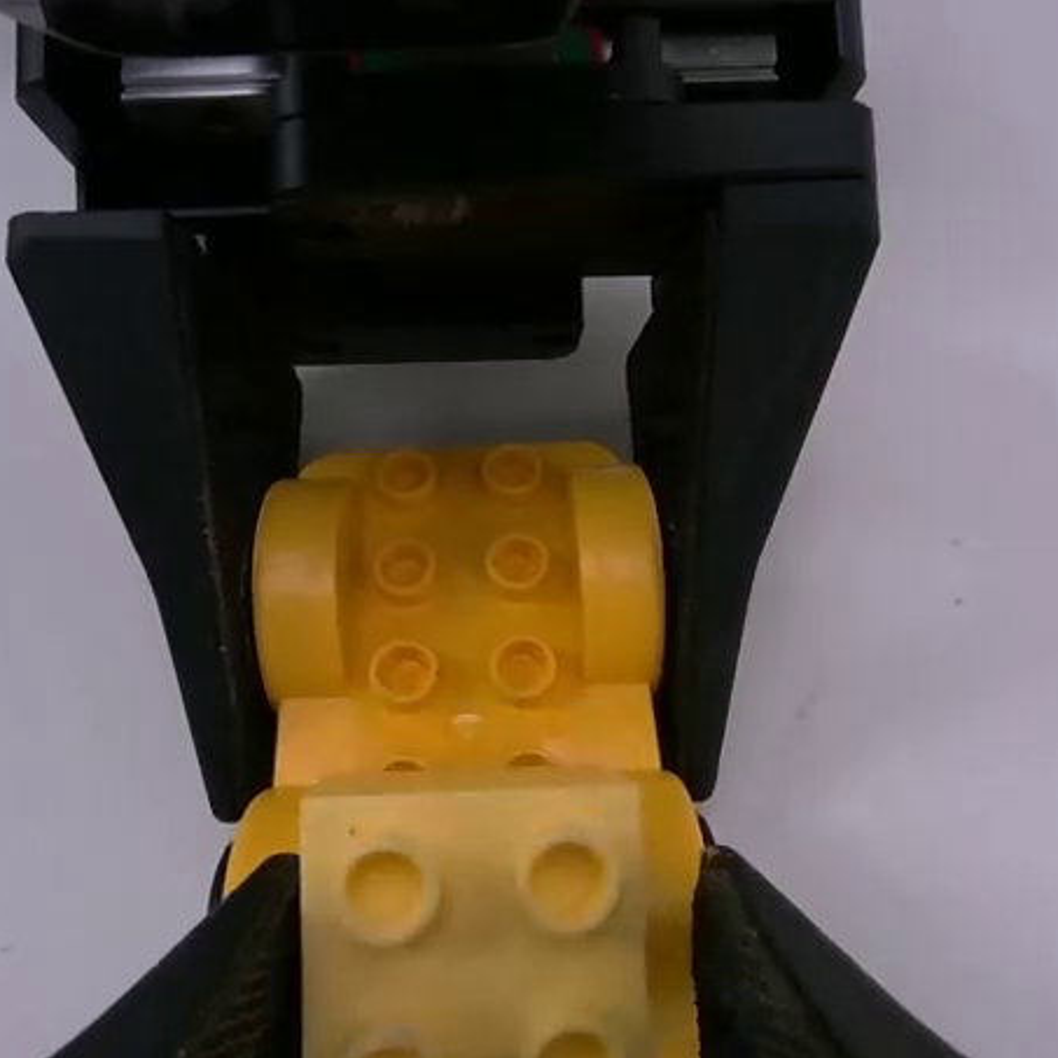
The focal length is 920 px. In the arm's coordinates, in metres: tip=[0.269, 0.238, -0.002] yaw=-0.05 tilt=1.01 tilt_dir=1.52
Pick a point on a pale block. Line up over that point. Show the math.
Pale block: at (475, 951)
Going straight down, the gripper lands at: (504, 902)
Gap right in the picture ≈ -0.003 m
Gap up in the picture ≈ -0.006 m
Picture right, in the arm's axes = (cos(yaw), sin(yaw)) = (cos(-0.05), sin(-0.05)) = (0.999, -0.050)
Picture up, in the arm's axes = (-sin(yaw), cos(yaw)) = (0.050, 0.999)
Move = gap right * picture right + gap up * picture up = -0.003 * (0.999, -0.050) + (-0.006) * (0.050, 0.999) = (-0.003, -0.006) m
New position = tip + move = (0.269, 0.238) + (-0.003, -0.006) = (0.266, 0.232) m
Distance to move = sqrt((-0.003)^2 + (-0.006)^2) = 0.007 m
Already lined up (within 0.02 m)? 0.007 < 0.02, so yes
